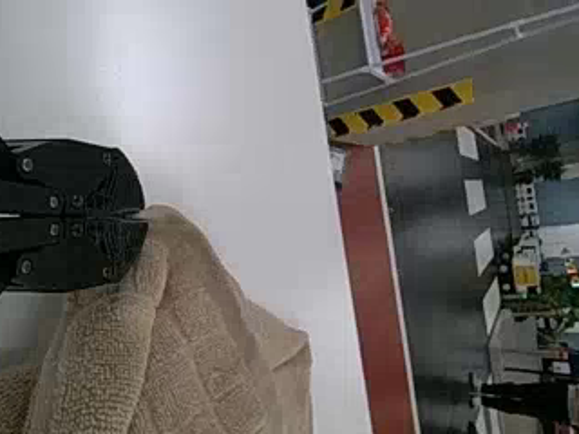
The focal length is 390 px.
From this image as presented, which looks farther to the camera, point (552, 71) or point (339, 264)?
point (552, 71)

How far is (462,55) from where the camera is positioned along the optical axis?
1735 millimetres

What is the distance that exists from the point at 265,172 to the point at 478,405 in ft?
17.866

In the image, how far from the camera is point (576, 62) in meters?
1.578

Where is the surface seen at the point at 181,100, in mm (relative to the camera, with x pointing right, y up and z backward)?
(-85, 91, -303)

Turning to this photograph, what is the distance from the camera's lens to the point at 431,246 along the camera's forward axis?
13.150ft

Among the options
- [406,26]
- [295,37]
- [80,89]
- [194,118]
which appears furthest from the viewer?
[406,26]

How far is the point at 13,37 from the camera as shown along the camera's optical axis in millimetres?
209

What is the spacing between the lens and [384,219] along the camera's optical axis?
294.4 centimetres

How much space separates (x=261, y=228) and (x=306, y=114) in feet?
0.545

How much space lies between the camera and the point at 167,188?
11.09 inches

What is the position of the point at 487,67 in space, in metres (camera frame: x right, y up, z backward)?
(0.869, 0.657, -1.735)

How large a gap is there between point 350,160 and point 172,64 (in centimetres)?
231.6

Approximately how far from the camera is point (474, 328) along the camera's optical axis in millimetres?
5342

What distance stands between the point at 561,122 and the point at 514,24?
12147 millimetres

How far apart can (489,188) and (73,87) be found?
9.106 m

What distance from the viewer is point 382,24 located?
5.718 feet

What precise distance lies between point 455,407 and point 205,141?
451.0 cm

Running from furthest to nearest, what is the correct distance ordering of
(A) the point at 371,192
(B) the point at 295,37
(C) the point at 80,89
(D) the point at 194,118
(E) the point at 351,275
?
(A) the point at 371,192 > (E) the point at 351,275 > (B) the point at 295,37 > (D) the point at 194,118 > (C) the point at 80,89

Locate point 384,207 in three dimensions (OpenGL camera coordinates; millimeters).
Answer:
(712, 75, -2981)

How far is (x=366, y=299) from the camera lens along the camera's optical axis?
8.147 ft

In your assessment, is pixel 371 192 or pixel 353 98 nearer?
pixel 353 98

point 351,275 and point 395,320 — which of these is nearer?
point 351,275
